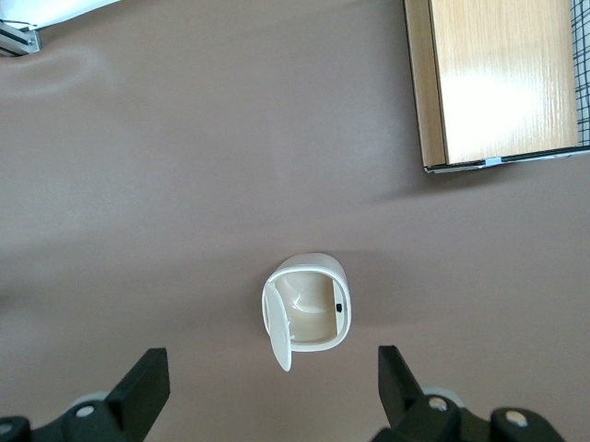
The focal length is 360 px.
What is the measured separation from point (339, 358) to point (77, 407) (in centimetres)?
63.4

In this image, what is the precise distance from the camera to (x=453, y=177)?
613mm

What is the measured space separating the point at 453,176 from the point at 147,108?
573 millimetres

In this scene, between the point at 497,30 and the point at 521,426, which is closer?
the point at 521,426

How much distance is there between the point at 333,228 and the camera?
650 mm

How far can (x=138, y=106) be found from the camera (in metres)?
0.672

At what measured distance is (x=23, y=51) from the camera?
678 mm

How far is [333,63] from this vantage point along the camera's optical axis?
61.8 cm

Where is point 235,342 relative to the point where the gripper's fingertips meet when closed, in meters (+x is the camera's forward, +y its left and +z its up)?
(0.546, 0.116, -0.185)

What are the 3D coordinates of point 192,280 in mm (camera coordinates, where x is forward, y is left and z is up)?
(698, 210, -115)

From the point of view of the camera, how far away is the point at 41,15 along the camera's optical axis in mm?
651

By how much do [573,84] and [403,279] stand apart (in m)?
0.377

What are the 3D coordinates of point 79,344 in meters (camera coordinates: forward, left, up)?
(0.747, 0.466, -0.262)

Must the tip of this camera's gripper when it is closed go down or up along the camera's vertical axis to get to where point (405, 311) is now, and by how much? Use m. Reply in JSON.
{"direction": "down", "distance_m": 0.112}

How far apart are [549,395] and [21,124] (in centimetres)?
113.3

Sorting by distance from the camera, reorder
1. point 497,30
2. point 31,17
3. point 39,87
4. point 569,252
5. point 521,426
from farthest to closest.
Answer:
1. point 39,87
2. point 31,17
3. point 569,252
4. point 497,30
5. point 521,426

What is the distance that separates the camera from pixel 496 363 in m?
0.639

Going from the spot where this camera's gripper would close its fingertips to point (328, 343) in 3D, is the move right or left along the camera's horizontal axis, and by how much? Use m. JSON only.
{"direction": "right", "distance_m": 0.054}

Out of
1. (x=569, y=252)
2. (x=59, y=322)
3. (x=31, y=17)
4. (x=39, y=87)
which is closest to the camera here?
(x=569, y=252)

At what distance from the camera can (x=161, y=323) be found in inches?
28.20

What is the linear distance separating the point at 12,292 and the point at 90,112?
425mm

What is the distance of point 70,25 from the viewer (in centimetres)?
67.2

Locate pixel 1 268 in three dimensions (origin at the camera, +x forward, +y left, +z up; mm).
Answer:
(751, 635, -100)

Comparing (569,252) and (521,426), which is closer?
(521,426)

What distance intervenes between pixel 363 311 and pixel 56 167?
0.670 m

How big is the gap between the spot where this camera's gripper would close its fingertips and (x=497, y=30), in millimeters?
483
